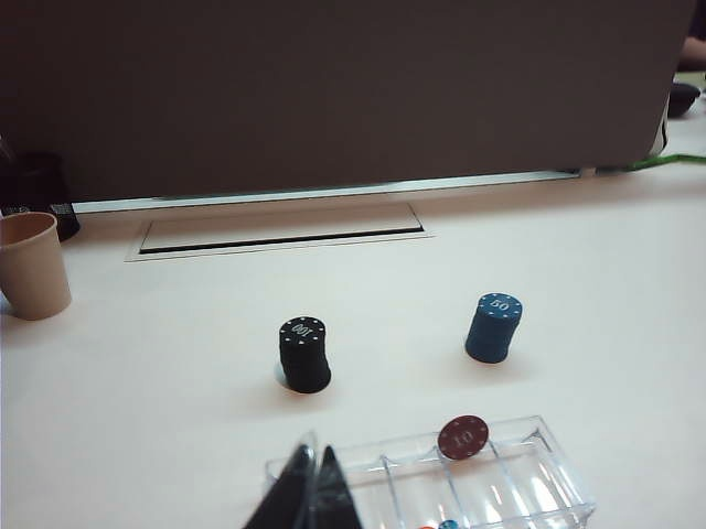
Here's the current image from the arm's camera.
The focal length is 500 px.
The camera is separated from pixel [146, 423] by 0.398 m.
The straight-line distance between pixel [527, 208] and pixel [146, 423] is 0.580 m.
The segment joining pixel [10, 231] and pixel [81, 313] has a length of 0.107 m.
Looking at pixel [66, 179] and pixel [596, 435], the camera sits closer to pixel [596, 435].
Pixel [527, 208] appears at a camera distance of 0.743 m.
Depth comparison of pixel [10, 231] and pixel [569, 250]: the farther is pixel [569, 250].
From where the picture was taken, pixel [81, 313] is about 0.526 m away.
